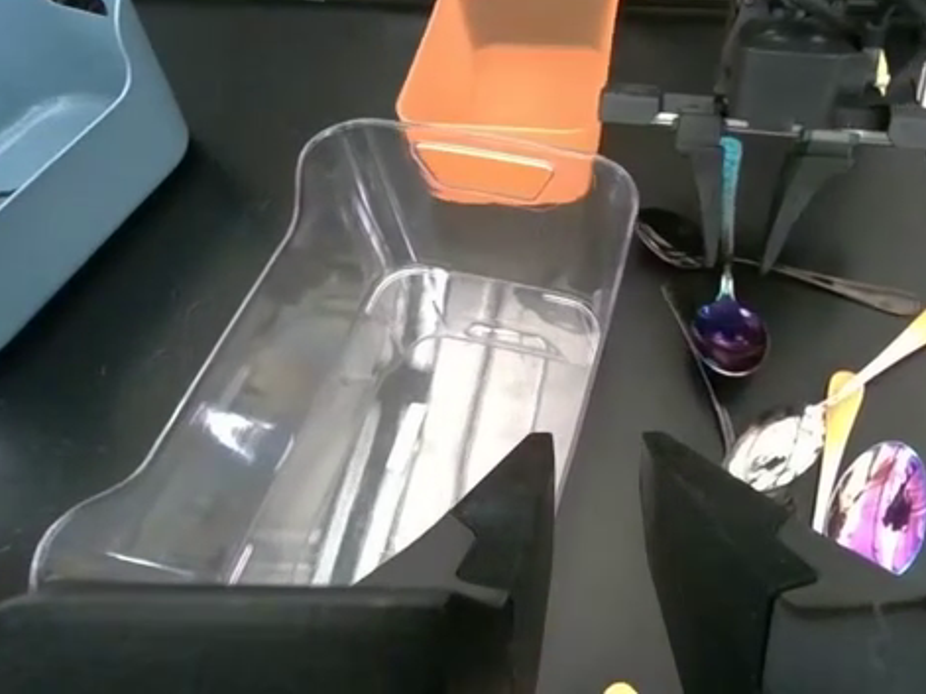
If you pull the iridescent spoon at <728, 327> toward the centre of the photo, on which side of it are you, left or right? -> left
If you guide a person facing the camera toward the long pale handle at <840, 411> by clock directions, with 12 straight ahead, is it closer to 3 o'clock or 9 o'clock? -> 9 o'clock
